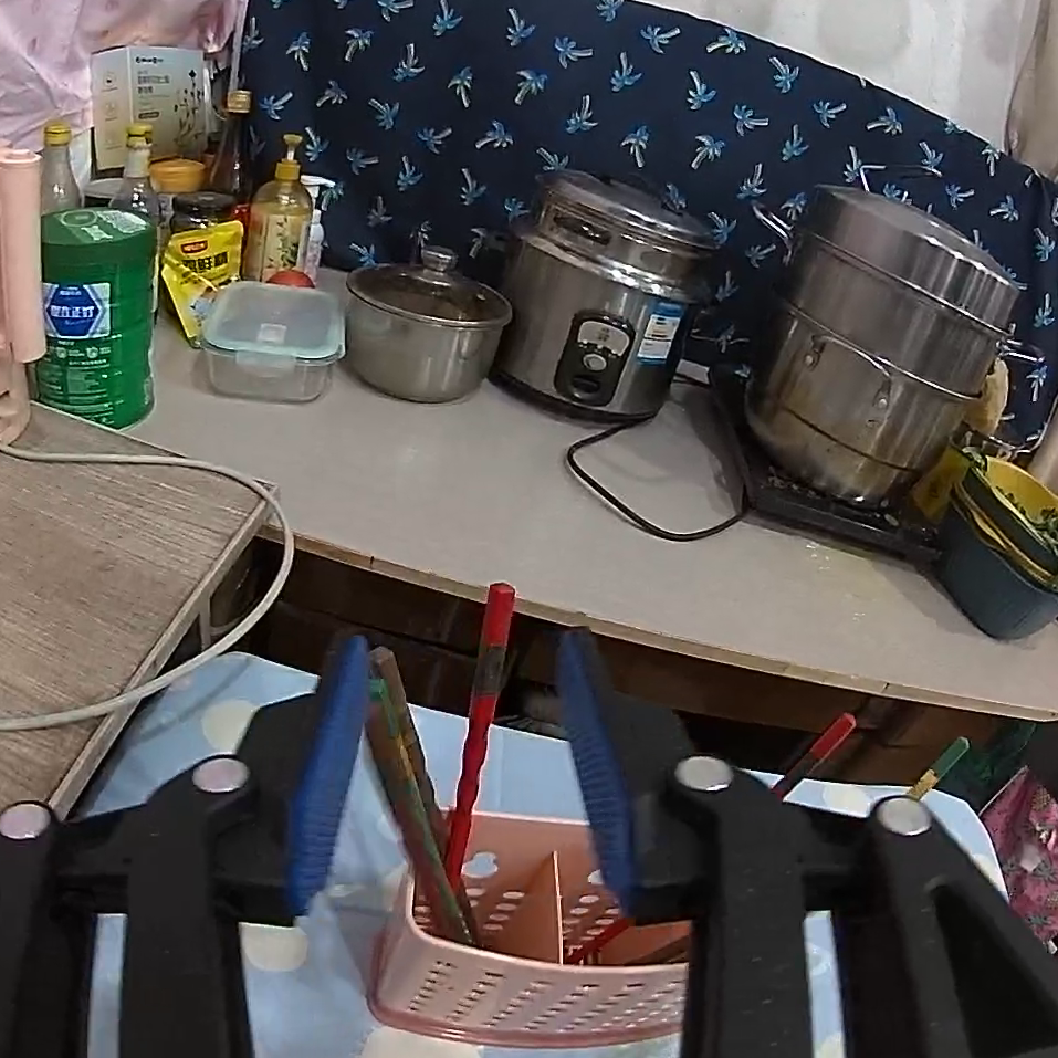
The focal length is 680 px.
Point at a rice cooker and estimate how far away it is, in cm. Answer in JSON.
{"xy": [609, 276], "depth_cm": 69.7}
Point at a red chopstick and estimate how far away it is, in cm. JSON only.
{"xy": [499, 610], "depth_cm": 22.1}
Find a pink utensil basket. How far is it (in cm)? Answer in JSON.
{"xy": [542, 904], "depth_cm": 24.8}
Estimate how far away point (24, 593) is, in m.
0.365
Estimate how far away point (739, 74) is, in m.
0.778
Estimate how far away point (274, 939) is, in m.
0.288
